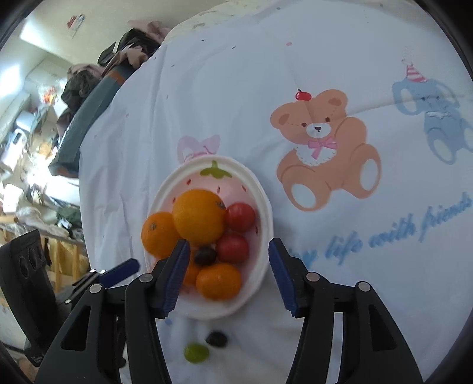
Prompt: To slide the red tomato seen at 240,216 away from the bear, which way should I push it, left or right, from the camera's view?
Response: Left

Prompt: To check whether a tray fits between them, you run a ruler from the bear toward the red tomato seen at 240,216. Which way in the picture does it point, right or left?
Response: Left

Prompt: Which is nearer to bumping into the bottom border of the picture: the red tomato seen at 240,216 or the bear?
Response: The red tomato

